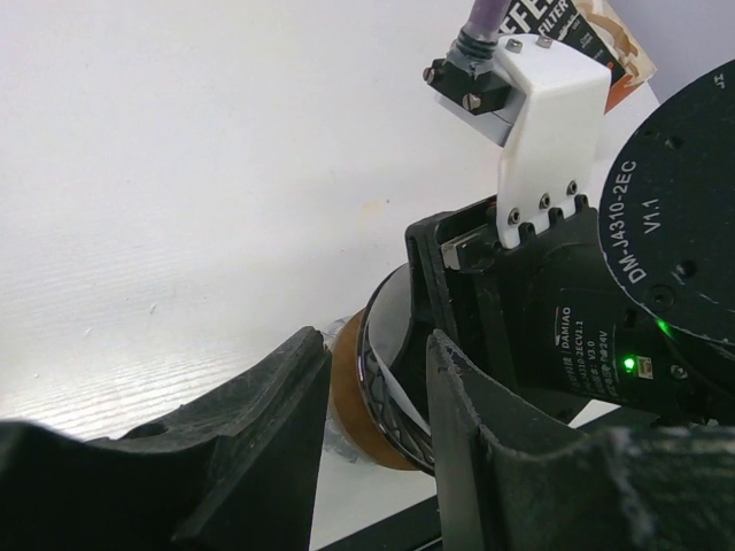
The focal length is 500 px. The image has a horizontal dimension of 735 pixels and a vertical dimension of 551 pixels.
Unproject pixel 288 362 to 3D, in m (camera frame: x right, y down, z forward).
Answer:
(-0.017, 0.019, 0.112)

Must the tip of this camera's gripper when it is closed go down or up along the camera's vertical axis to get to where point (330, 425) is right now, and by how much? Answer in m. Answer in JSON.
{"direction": "down", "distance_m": 0.091}

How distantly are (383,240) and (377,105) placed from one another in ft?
0.48

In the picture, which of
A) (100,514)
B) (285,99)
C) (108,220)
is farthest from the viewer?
(285,99)

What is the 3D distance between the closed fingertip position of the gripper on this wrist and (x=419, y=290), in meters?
0.04

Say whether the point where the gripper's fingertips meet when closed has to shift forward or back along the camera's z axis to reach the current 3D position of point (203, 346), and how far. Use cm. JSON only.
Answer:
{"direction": "forward", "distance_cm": 21.5}

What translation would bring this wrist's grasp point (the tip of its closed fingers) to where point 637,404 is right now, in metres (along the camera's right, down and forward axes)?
(0.082, 0.022, 0.001)

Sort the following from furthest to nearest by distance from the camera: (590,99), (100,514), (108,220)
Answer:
(108,220), (590,99), (100,514)

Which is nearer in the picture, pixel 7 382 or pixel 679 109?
pixel 679 109

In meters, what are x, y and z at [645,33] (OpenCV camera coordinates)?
(0.388, -0.337, 0.673)

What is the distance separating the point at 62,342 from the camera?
0.34m

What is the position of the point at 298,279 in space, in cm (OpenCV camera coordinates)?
(-5.5, 0.3, 40.3)

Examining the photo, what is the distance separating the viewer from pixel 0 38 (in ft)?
1.32

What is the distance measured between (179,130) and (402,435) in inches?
12.88

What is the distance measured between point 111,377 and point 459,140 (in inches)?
14.83

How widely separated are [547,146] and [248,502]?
0.14 metres

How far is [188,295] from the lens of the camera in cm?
37.4

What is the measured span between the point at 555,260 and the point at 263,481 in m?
0.13

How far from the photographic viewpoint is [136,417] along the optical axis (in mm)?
335

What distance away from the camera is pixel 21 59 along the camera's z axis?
402mm

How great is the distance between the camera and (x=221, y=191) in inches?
16.18

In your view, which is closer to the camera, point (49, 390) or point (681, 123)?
point (681, 123)

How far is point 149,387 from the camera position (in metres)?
0.34

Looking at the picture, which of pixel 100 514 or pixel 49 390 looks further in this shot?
pixel 49 390

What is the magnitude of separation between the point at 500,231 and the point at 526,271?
1.7cm

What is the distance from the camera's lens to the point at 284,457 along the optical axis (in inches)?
3.60

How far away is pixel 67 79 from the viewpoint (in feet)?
1.34
